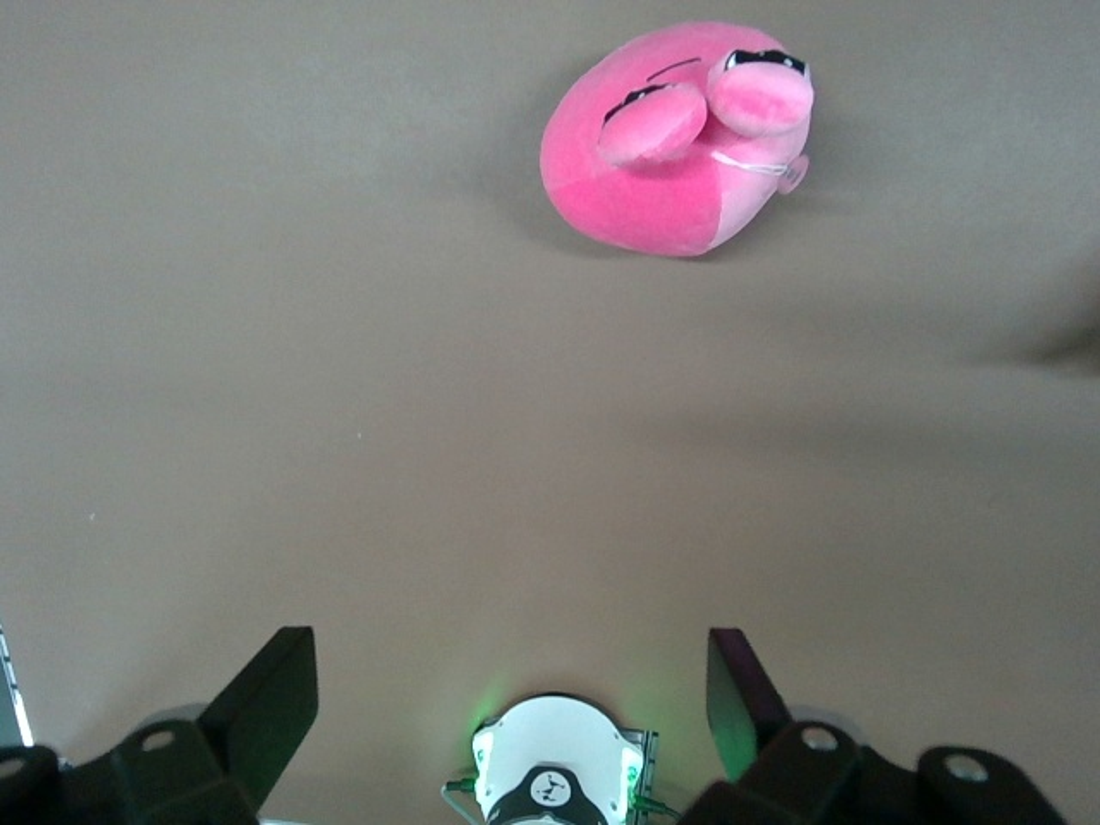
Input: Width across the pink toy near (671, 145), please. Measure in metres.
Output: 0.179
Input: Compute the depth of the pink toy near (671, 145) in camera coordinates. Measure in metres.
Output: 0.346
